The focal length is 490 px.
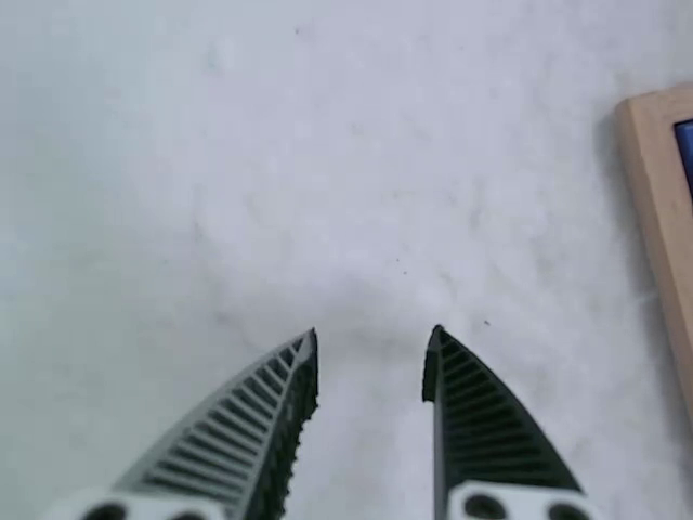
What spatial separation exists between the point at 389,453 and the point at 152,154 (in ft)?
0.370

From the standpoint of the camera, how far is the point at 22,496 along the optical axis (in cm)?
15.3

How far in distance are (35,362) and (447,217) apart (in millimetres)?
134

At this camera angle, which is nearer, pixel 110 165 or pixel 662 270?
pixel 662 270

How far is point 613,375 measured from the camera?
5.32 inches

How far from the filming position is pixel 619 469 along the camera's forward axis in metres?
0.135

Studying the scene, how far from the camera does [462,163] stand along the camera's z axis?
0.457ft

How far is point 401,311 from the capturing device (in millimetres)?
141

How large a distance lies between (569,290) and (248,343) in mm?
93

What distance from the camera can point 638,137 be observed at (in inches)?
5.02

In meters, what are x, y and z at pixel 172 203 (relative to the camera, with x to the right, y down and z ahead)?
(-0.053, -0.017, 0.148)

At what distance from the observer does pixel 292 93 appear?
14.4 cm

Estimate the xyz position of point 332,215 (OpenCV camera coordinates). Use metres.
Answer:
(-0.004, -0.013, 0.143)

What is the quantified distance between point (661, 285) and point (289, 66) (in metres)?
0.120

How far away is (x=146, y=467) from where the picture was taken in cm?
8.2

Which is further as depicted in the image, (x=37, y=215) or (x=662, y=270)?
(x=37, y=215)

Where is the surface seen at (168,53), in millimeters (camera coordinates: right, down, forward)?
(-54, -62, 148)

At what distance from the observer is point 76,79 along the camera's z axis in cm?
15.1

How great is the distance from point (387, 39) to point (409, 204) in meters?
0.048

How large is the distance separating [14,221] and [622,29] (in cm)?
18.8
